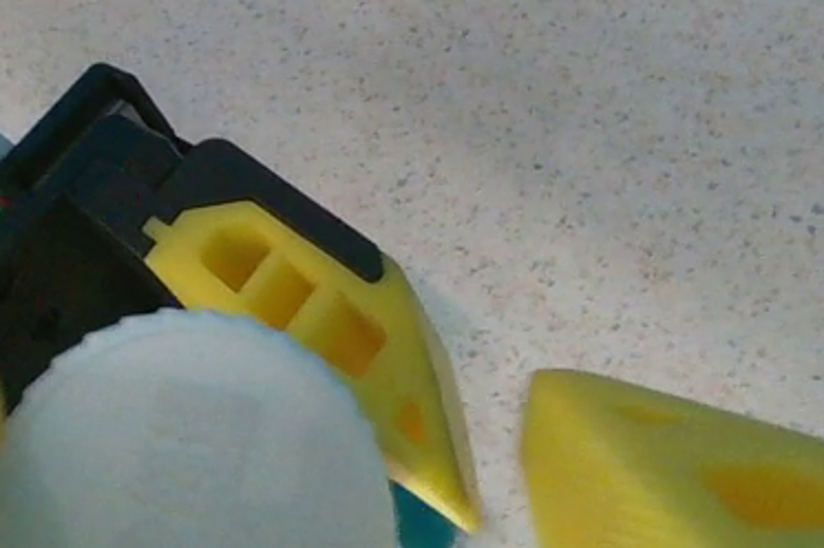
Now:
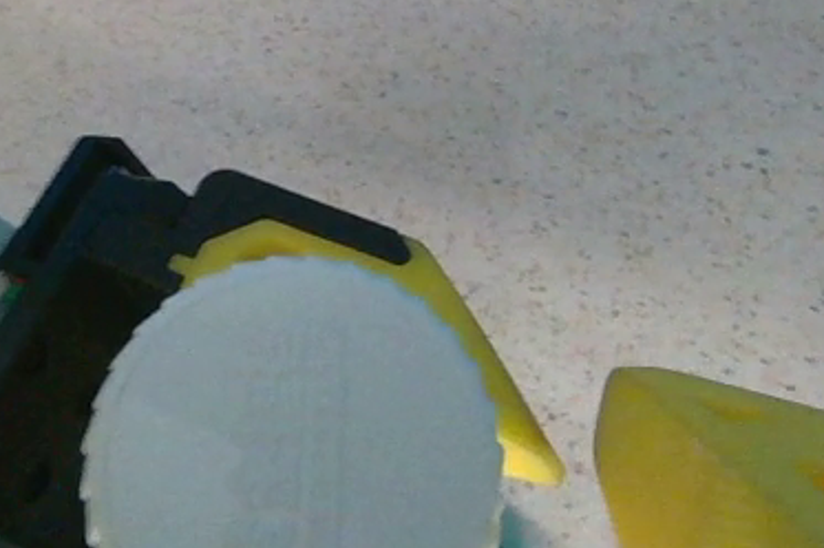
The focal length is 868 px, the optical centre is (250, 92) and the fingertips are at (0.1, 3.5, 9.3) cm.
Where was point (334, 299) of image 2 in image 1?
[253, 379]
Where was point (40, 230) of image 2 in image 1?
[29, 159]
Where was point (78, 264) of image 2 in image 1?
[60, 203]
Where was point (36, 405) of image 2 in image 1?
out of view
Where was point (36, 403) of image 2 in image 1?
out of view
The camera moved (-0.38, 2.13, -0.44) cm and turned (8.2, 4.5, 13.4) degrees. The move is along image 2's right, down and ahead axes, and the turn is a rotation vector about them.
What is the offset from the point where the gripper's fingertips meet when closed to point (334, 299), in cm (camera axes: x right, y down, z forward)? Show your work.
In image 1: (253, 379)
Lens distortion: small
Without the rotation = (253, 379) rotated by (-8.2, -4.5, -13.4) degrees = (269, 522)
Disparity in y = 522 - 299 = 223 px
Pixels from centre = 522 - 92 = 430 px
Depth = (focal length · move down - pixels from centre · move ahead) / disparity = (868 · 2.13 - 430 · (-0.44)) / 223 = (1848.84 - (-189.2)) / 223 = 2038.04 / 223 = 9.1 cm
Right of the camera = (x - centre x) · depth / focal length = (334 - 250) · 9.1 / 868 = 0.9 cm
Down from the camera = (y - centre y) · depth / focal length = (299 - 92) · 9.1 / 868 = 2.2 cm
From the fingertips = (right, down, depth) - fingertips = (0.9, 2.2, 9.1) - (0.1, 3.5, 9.3) = (0.8, -1.3, -0.2) cm
Would the fingertips close on that exact spot? maybe
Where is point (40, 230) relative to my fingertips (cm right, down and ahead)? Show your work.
In image 1: (29, 159)
Lens distortion: small
Without the rotation = (29, 159) rotated by (-8.2, -4.5, -13.4) degrees = (-14, 349)
Disparity in y = 349 - 230 = 119 px
Pixels from centre = 349 - 92 = 257 px
Depth = (focal length · move down - pixels from centre · move ahead) / disparity = (868 · 2.13 - 257 · (-0.44)) / 119 = (1848.84 - (-113.08)) / 119 = 1961.92 / 119 = 16.5 cm
Right of the camera = (x - centre x) · depth / focal length = (40 - 250) · 16.5 / 868 = -4.0 cm
Down from the camera = (y - centre y) · depth / focal length = (230 - 92) · 16.5 / 868 = 2.6 cm
From the fingertips = (right, down, depth) - fingertips = (-4.0, 2.6, 16.5) - (0.1, 3.5, 9.3) = (-4.1, -0.9, 7.2) cm
Would the fingertips close on that exact spot? no
